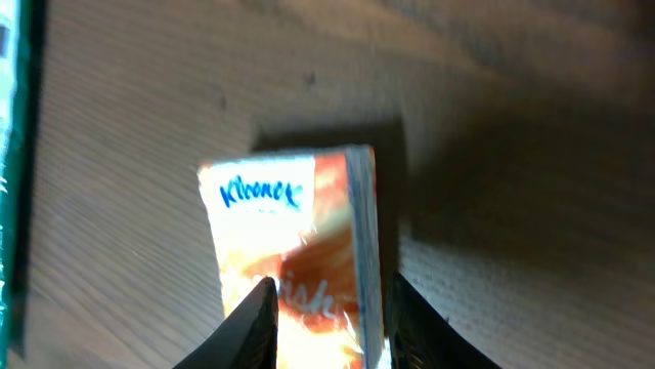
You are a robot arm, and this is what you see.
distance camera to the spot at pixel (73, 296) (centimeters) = 18
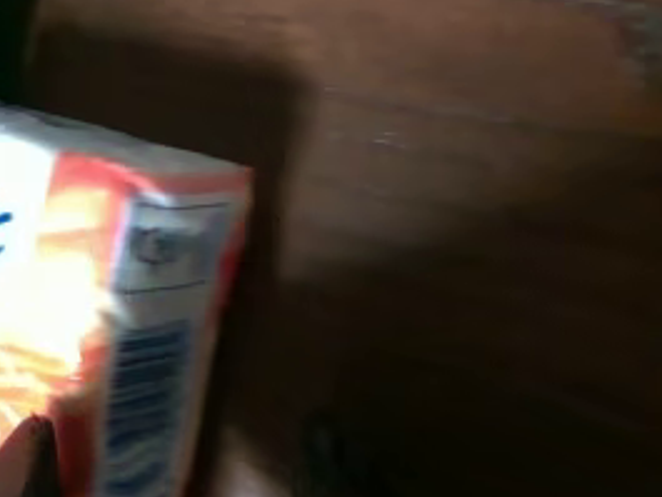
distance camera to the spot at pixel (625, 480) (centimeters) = 9
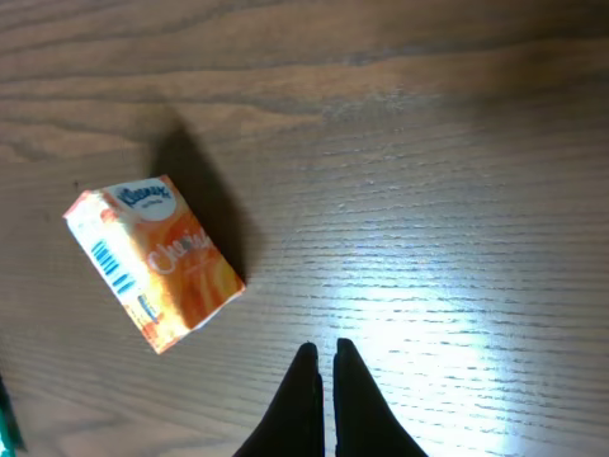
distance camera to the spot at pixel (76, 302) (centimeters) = 27
